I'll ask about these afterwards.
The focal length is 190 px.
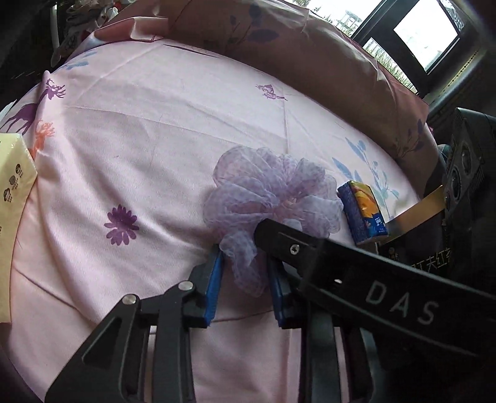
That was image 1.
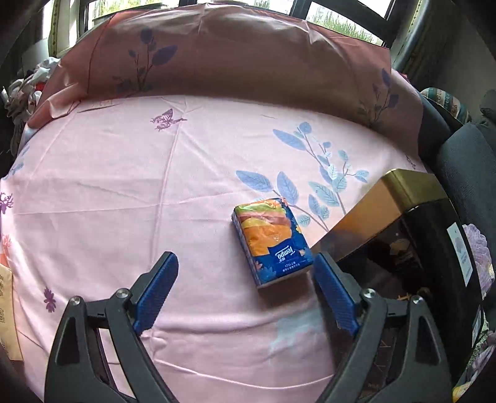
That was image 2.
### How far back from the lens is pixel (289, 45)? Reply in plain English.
Roughly 29.1 centimetres from the viewpoint.

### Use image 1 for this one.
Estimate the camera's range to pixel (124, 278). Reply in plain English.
The camera is 8.5 centimetres from pixel (124, 278).

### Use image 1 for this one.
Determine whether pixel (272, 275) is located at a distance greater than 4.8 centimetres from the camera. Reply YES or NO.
YES

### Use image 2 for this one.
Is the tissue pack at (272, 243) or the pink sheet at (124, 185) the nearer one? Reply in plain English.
The tissue pack, I think.

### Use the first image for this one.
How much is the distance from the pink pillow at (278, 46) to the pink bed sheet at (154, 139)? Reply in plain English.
It's about 36.6 centimetres.

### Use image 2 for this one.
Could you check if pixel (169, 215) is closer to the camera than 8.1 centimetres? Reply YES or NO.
NO

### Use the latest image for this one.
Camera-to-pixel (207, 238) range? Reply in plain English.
16.2 centimetres or so.

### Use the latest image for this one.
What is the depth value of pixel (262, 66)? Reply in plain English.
It's about 31.1 centimetres away.

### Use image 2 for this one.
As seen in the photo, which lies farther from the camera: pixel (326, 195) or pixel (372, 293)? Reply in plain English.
Pixel (326, 195) is more distant.

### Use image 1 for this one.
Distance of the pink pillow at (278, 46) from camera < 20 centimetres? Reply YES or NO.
NO

